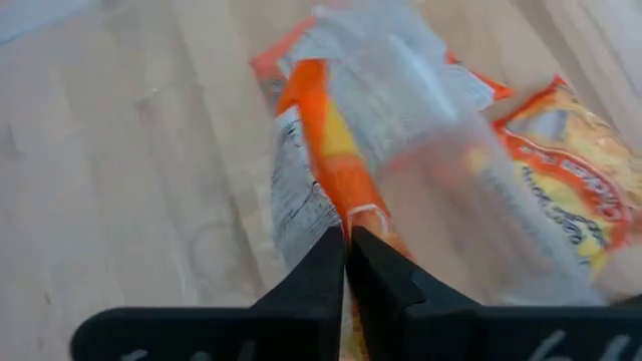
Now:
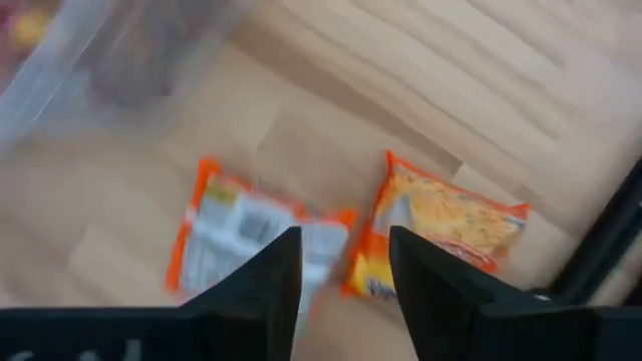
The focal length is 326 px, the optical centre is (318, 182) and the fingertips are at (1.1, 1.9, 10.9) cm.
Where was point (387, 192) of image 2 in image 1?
[539, 103]
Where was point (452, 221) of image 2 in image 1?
[611, 156]
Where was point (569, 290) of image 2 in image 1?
out of view
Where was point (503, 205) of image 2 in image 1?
out of view
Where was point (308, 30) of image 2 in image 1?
out of view
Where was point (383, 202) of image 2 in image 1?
[530, 110]
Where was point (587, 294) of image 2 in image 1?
out of view
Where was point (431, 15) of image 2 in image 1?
out of view
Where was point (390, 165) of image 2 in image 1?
[553, 84]
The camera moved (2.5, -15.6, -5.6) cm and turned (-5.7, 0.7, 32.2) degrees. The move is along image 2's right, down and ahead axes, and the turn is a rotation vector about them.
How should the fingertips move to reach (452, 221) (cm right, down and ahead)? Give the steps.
Match in image 1: (611, 156)
Lens distortion: small
With the camera's turn undone = (611, 156) rotated by (5.7, -0.7, -32.2) degrees = (546, -31)
Disparity in y = -31 - 221 = -252 px
Pixels from centre = -31 - 182 = -213 px
Depth = (focal length · move down - pixels from centre · move ahead) / disparity = (326 · (-15.6) - (-213) · (-5.6)) / (-252) = (-5085.6 - 1192.8) / (-252) = -6278.4 / (-252) = 24.9 cm
Right of the camera = (x - centre x) · depth / focal length = (452 - 318) · 24.9 / 326 = 10.2 cm
Down from the camera = (y - centre y) · depth / focal length = (221 - 182) · 24.9 / 326 = 3.0 cm
From the fingertips = (right, down, depth) - fingertips = (10.2, 3.0, 24.9) - (1.1, 1.9, 10.9) = (9.1, 1.1, 14.0) cm
Between the fingers? no
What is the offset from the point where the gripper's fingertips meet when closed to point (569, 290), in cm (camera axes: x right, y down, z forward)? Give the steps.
Match in image 1: out of view, so can't triangulate
Depth by eye ≈ 25.3 cm
Right of the camera ≈ 19.7 cm
Down from the camera ≈ 8.5 cm
From the fingertips = (right, down, depth) - fingertips = (19.7, 8.5, 25.3) - (1.1, 1.9, 10.9) = (18.6, 6.6, 14.4) cm
Between the fingers? no
